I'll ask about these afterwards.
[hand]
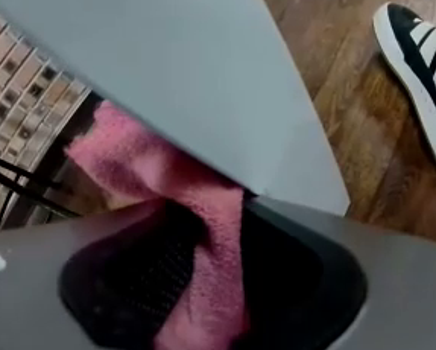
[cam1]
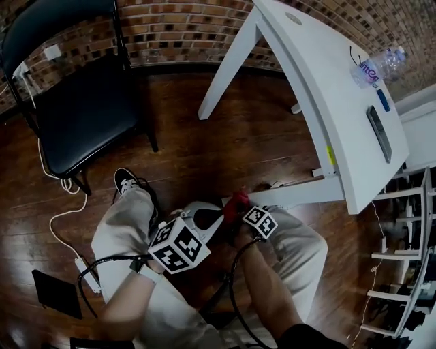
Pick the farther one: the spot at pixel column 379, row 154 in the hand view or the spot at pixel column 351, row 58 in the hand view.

The spot at pixel column 351, row 58 in the hand view

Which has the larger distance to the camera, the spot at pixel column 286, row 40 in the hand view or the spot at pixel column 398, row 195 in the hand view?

The spot at pixel column 286, row 40 in the hand view

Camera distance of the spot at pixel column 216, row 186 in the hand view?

98 mm

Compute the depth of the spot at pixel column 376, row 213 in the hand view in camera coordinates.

294 mm

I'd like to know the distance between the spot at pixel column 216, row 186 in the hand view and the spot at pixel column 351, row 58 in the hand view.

426 mm

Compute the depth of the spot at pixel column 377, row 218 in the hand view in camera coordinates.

292 mm

